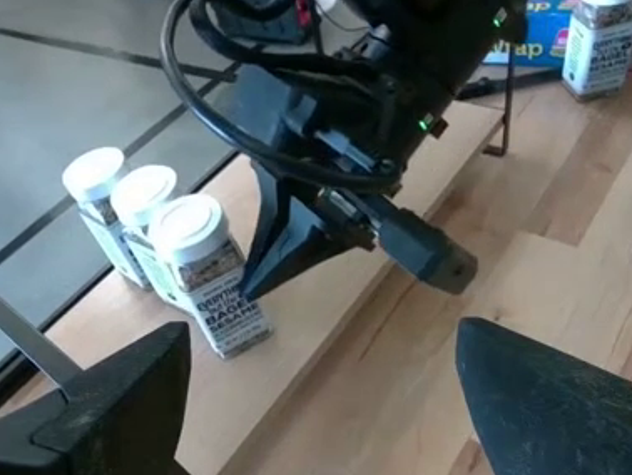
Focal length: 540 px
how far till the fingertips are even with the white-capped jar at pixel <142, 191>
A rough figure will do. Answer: About 23 centimeters, forward only.
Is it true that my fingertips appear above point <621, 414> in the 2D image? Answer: Yes.
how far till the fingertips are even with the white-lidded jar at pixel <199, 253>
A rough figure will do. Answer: About 18 centimeters, forward only.
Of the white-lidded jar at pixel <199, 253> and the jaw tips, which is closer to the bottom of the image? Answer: The jaw tips are nearer the bottom of the image than the white-lidded jar at pixel <199, 253>.
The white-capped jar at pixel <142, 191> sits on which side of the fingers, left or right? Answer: Left, no doubt.
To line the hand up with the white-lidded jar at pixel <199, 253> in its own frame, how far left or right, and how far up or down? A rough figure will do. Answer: Move 5 centimeters to the left and 5 centimeters down.
